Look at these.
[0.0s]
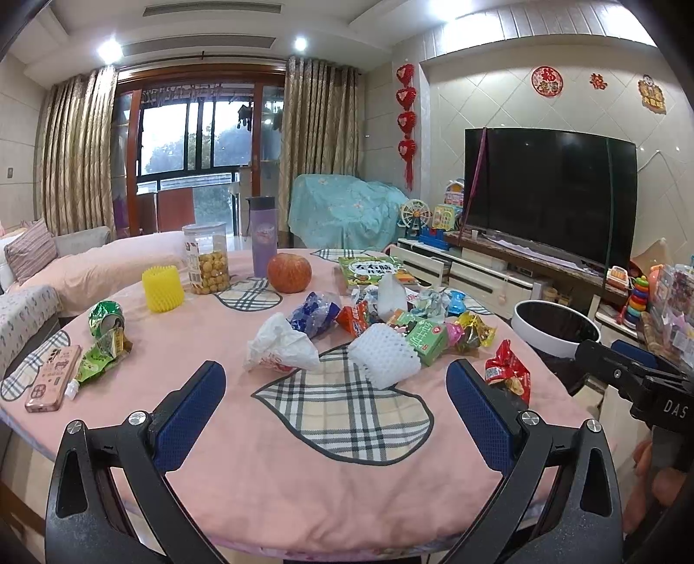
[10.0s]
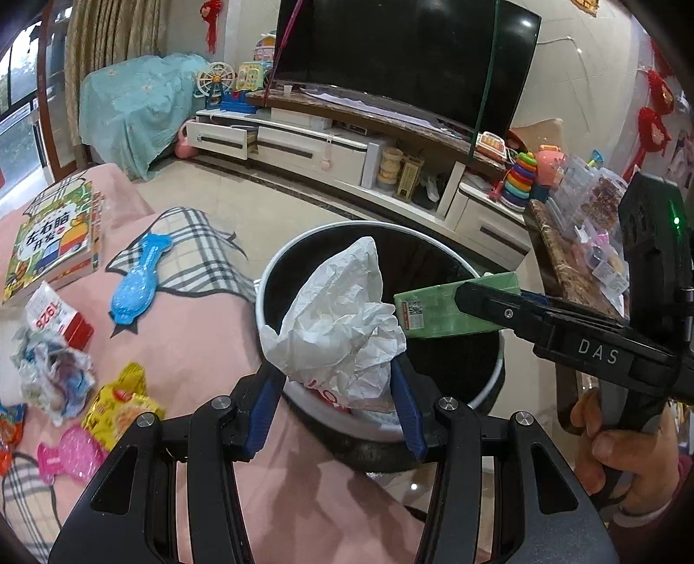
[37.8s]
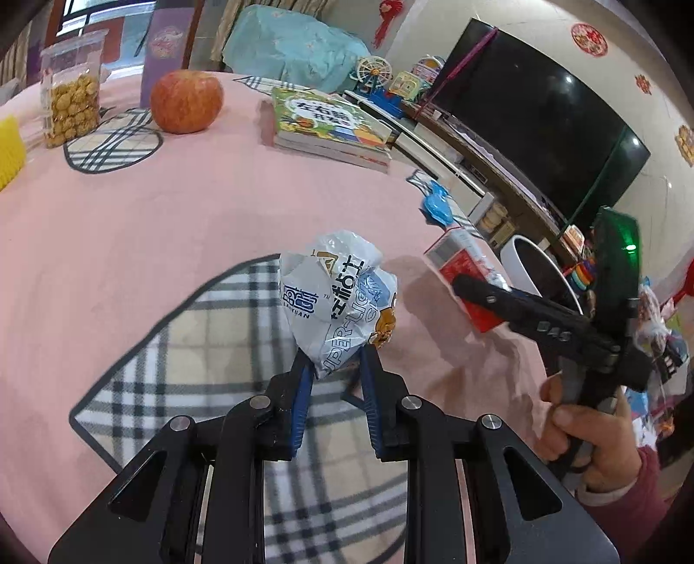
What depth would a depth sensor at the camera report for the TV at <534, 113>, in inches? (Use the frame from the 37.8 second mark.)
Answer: ~34.0 in
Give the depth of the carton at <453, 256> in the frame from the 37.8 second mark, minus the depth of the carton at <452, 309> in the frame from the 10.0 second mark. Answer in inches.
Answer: 1.6 in
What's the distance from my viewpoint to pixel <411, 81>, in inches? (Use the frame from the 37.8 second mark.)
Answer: ~50.4 in
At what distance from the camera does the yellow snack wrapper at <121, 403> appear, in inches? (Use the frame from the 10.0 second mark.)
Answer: ~4.1 in
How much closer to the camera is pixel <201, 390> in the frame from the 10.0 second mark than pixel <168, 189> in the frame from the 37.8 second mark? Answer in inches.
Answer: 1.0 in
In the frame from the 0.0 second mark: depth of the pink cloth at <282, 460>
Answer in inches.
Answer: ~7.5 in
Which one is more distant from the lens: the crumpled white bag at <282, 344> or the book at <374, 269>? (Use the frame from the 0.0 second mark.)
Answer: the book
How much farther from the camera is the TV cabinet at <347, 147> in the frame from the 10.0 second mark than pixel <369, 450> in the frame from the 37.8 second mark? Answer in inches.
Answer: 36.0 in
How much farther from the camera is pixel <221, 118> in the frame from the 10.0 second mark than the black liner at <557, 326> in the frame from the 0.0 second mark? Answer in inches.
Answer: 30.4 in
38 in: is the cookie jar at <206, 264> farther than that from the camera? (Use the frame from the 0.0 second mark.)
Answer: no
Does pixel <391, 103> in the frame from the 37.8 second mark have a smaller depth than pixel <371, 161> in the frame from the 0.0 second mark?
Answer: yes
